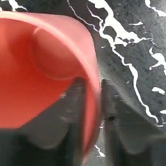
The surface at 100,161 to the surface at 157,93, how far? Use mm. No need to be exact.
Answer: Around 87 mm, point to point.
Checking: how far is the surface at 28,107 from my camera right now? Use mm. No need to be exact.
Answer: The surface at 28,107 sits about 208 mm away.
Tell me how far into the scene the surface at 31,106 sits, measured from the camera. Use mm. No need to be exact.
Answer: Close to 211 mm.
Which is farther away in this picture, the surface at 111,6 or the surface at 129,118?
Answer: It's the surface at 111,6.
Roughly how far is the surface at 28,107 from the surface at 111,6 in the actual scene? Use mm. No need to be exact.
Answer: ~107 mm
Give me the range from the camera to the surface at 100,161. Use mm. No need to be exact.
Answer: It's about 283 mm away.
Looking at this photo, what's the depth of the surface at 157,93? Use mm. No need to be exact.
Answer: Roughly 256 mm.
Along the viewing direction, how far away is the surface at 165,111? Use mm. No need to be exact.
Answer: 261 mm.
